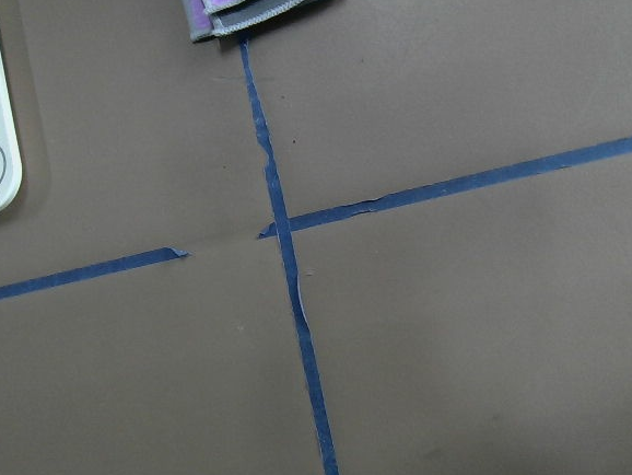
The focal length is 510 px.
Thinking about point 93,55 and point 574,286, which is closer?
point 574,286

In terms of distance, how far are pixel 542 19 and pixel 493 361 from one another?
0.753 feet

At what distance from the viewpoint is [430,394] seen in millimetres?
341

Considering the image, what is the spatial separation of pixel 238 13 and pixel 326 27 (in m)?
0.064

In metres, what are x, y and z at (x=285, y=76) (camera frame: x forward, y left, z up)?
(0.365, 0.022, 0.117)

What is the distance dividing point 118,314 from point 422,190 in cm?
24.3

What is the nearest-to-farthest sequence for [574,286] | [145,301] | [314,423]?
[574,286] < [314,423] < [145,301]

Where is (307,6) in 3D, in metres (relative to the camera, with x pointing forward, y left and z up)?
(0.364, 0.006, 0.168)

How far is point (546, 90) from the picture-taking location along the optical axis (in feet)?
1.096

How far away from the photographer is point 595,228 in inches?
12.84

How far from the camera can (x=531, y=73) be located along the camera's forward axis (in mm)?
336

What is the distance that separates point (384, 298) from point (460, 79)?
158 mm

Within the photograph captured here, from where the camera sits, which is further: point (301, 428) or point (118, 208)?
point (118, 208)

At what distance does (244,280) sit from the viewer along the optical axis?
366mm

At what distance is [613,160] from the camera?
325 mm

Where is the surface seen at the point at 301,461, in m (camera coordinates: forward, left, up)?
(0.355, 0.010, -0.156)

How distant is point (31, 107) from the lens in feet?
1.319

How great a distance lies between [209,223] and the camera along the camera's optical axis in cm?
37.2

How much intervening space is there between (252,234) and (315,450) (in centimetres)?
15.8

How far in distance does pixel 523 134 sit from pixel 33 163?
36.9 cm

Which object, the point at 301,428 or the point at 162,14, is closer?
the point at 301,428

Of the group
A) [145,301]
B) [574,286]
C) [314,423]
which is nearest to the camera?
[574,286]

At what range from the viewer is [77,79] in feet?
1.298
